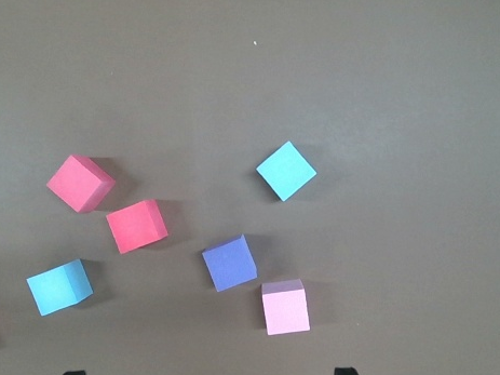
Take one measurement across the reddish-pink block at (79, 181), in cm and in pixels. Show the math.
Physical span ≈ 7.1 cm
Opposite edges: (60, 166), (100, 199)
Span in the image = √((100 - 60)² + (199 - 166)²) = 52 px
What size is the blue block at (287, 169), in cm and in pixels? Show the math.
Physical span ≈ 5.8 cm
Opposite edges: (270, 184), (303, 156)
Span in the image = √((303 - 270)² + (184 - 156)²) = 43 px
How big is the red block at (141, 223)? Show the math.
Physical span ≈ 7.3 cm
Opposite edges: (112, 234), (161, 216)
Span in the image = √((161 - 112)² + (234 - 216)²) = 52 px
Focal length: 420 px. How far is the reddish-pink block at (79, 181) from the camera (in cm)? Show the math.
Depth = focal length · physical span / span in the image = 420 · 7.1 / 52 = 57.3 cm
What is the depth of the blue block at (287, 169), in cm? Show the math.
Depth = focal length · physical span / span in the image = 420 · 5.8 / 43 = 56.7 cm
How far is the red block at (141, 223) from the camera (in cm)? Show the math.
Depth = focal length · physical span / span in the image = 420 · 7.3 / 52 = 59.0 cm
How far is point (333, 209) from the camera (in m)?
0.63
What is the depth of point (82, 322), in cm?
67.5
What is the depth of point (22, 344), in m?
0.68
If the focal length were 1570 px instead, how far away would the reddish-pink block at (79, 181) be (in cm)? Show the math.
Depth = focal length · physical span / span in the image = 1570 · 7.1 / 52 = 214.4 cm
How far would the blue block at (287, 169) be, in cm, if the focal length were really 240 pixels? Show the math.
Depth = focal length · physical span / span in the image = 240 · 5.8 / 43 = 32.4 cm
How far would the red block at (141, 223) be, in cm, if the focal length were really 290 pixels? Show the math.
Depth = focal length · physical span / span in the image = 290 · 7.3 / 52 = 40.7 cm
